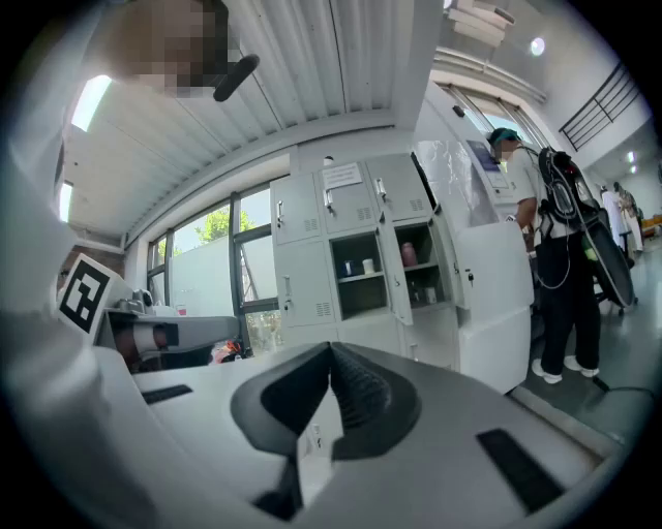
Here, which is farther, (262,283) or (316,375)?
(262,283)

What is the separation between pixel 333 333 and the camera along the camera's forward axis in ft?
2.373

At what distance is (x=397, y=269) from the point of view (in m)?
0.490

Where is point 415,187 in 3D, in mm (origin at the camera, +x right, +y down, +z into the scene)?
(458, -427, 758)

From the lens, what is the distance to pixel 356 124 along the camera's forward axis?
4.394ft

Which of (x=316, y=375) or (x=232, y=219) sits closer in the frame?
(x=316, y=375)

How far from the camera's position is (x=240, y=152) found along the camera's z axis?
146.5 centimetres

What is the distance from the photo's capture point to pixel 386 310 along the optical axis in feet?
2.628

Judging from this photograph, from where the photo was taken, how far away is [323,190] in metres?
0.837

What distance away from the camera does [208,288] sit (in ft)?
5.652

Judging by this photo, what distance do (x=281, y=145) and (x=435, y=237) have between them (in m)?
1.776

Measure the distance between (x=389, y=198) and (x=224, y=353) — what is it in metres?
2.034

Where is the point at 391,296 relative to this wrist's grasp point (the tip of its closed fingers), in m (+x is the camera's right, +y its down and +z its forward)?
(0.276, 0.094, 0.576)

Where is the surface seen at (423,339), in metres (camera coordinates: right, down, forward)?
(0.440, 0.367, 0.652)

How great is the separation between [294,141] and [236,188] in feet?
3.242

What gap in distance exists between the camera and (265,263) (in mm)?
1617

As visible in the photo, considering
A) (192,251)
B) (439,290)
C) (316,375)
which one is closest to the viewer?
(316,375)

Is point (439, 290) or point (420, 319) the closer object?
point (420, 319)

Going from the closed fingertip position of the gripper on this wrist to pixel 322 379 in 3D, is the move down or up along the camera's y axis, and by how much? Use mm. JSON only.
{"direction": "down", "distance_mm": 30}

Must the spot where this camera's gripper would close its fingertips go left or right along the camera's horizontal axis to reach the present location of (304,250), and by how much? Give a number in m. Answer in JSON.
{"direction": "left", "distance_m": 0.141}

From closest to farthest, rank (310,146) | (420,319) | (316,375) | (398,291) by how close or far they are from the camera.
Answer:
(316,375), (398,291), (420,319), (310,146)

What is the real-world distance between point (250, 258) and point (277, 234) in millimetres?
1032

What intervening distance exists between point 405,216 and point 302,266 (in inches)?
23.44

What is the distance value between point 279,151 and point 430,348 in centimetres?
218.1

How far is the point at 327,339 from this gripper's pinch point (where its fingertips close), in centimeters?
69.5

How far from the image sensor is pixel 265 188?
70.70 inches

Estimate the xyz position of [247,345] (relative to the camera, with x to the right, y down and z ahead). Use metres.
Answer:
(-0.946, 0.907, 1.490)
